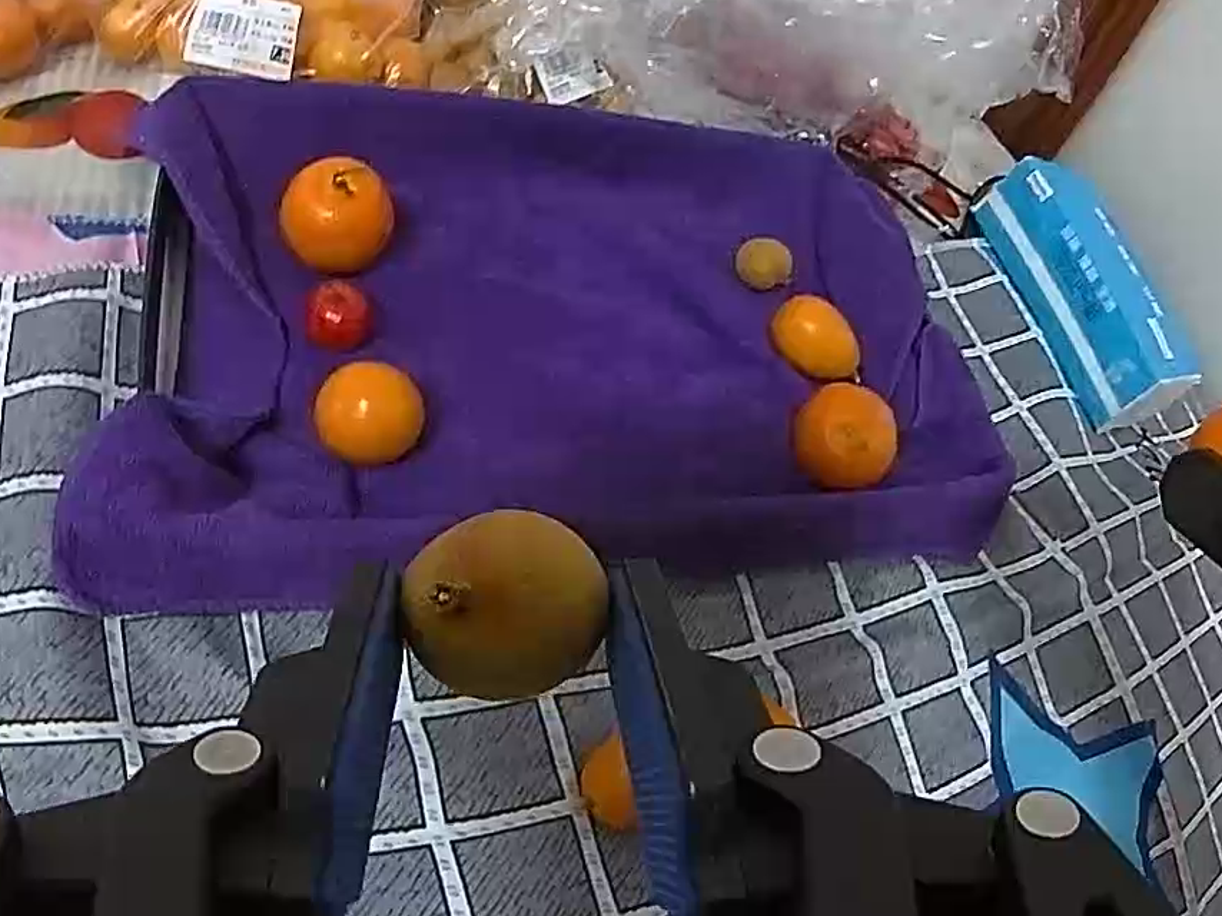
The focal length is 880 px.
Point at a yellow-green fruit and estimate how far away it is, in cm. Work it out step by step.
Pixel: (504, 604)
Endpoints: (420, 661), (588, 549)
Apparent size = √((588 - 420)² + (661 - 549)²) = 202 px
True size ≈ 2.7 cm
Distance = focal length × true size / apparent size = 880 × 2.7 / 202 = 11.8 cm
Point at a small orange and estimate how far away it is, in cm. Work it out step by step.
Pixel: (338, 216)
Endpoints: (296, 174), (378, 256)
Apparent size = √((378 - 296)² + (256 - 174)²) = 116 px
True size ≈ 4.3 cm
Distance = focal length × true size / apparent size = 880 × 4.3 / 116 = 32.6 cm
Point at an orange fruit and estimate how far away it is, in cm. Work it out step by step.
Pixel: (369, 417)
Endpoints: (314, 413), (424, 413)
Apparent size = 424 - 314 = 110 px
True size ≈ 3.4 cm
Distance = focal length × true size / apparent size = 880 × 3.4 / 110 = 27.2 cm
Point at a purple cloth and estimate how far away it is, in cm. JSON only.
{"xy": [591, 358], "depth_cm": 34.0}
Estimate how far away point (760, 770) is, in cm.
7.2
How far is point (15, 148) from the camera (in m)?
0.331
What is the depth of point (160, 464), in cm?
22.8
